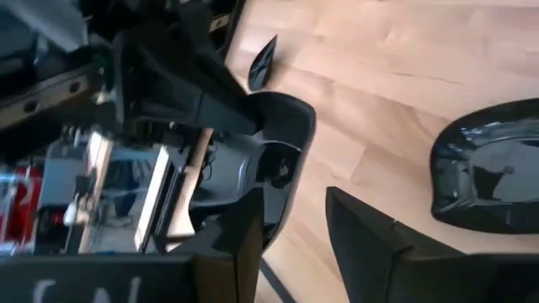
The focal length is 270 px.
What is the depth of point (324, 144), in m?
0.32
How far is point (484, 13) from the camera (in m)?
0.22
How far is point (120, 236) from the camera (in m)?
3.05
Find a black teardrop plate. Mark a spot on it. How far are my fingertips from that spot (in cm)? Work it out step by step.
Where the fingertips would meet: pixel (296, 201), depth ≈ 11.0 cm
Black teardrop plate: pixel (485, 148), depth ≈ 18.7 cm
Forward = object depth − fingertip depth = 18.7 − 11.0 = 7.7 cm
Right of the fingertips ≈ 13.9 cm
Down from the fingertips ≈ -2.3 cm
Total distance = √(forward² + right² + down²) = √(7.7² + 13.9² + (-2.3)²) = 16.1 cm
